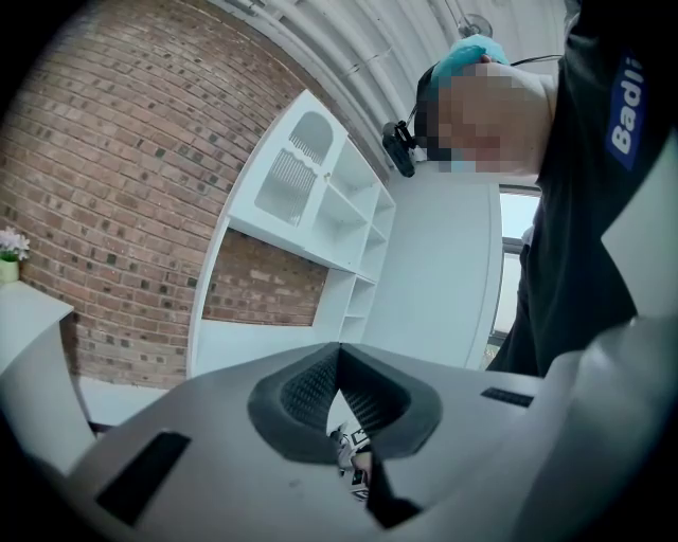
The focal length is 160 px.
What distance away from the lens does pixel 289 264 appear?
3.098 feet

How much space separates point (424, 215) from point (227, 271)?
158.6 centimetres

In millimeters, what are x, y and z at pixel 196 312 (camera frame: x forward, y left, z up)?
(381, 435, -137)

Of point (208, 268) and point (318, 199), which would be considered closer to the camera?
point (208, 268)

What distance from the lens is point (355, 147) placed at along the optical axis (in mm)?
759

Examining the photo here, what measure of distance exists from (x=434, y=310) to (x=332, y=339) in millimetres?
802

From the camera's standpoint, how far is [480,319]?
900 millimetres

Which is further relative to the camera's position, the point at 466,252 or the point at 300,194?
the point at 466,252

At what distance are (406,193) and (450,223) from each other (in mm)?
591

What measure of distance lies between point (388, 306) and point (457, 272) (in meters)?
0.622

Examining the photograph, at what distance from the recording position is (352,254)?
3.173 feet

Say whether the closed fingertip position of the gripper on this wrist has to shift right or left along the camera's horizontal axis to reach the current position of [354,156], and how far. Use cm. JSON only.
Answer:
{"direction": "right", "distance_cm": 7.7}

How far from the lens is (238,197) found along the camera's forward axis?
1.335 ft

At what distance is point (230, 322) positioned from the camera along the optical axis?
2.335ft

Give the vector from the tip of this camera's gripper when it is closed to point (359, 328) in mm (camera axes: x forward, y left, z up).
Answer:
(1004, -137, -390)

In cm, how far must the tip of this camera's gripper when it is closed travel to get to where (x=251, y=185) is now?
52.6

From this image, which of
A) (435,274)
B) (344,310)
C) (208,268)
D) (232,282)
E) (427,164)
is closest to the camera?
(208,268)

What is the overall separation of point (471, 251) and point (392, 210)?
727mm

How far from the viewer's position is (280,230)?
0.526m

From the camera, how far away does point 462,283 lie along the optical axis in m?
1.038

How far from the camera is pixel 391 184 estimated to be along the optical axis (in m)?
1.685

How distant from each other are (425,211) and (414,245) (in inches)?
14.58

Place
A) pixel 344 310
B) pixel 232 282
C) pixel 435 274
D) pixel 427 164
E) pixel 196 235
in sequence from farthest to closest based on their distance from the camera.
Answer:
pixel 427 164, pixel 435 274, pixel 344 310, pixel 232 282, pixel 196 235

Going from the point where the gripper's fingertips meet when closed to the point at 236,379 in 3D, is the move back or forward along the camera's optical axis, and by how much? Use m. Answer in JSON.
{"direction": "back", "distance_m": 0.053}

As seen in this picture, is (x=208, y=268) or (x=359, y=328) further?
(x=359, y=328)

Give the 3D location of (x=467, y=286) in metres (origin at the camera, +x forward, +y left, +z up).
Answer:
(1.012, -0.964, -0.139)

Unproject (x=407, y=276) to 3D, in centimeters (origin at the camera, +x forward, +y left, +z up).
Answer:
(129.2, -57.3, -7.5)
